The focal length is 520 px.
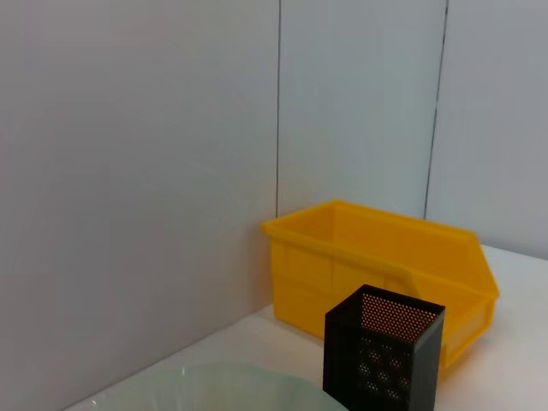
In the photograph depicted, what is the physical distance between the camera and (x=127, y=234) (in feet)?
1.58

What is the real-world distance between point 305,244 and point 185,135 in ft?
0.55

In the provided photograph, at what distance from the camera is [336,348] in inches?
16.07

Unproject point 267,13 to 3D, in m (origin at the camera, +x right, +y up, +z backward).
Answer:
(-0.001, 0.207, -0.555)

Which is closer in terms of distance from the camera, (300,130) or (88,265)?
(88,265)

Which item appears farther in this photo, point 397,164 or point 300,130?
point 397,164

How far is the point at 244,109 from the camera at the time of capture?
21.98 inches

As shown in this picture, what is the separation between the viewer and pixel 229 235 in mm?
582

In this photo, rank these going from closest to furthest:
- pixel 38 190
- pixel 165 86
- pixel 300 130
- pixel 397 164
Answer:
pixel 38 190
pixel 165 86
pixel 300 130
pixel 397 164

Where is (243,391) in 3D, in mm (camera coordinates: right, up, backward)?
(-20, -150, -428)

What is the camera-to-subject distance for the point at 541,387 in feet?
1.67

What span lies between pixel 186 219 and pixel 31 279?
0.16 metres

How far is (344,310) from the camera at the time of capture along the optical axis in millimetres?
433

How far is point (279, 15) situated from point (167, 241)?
0.27m

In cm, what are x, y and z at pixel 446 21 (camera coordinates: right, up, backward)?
(28.9, 30.2, -85.3)

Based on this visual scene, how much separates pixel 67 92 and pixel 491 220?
716 mm

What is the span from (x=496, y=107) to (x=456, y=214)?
0.19 metres

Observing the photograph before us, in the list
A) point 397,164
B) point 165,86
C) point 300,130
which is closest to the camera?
point 165,86

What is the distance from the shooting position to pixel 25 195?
40.6 cm

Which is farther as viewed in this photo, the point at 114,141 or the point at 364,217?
the point at 364,217

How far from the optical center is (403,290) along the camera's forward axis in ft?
1.57

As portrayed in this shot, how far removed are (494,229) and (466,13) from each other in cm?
35.4

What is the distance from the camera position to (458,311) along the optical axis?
574mm
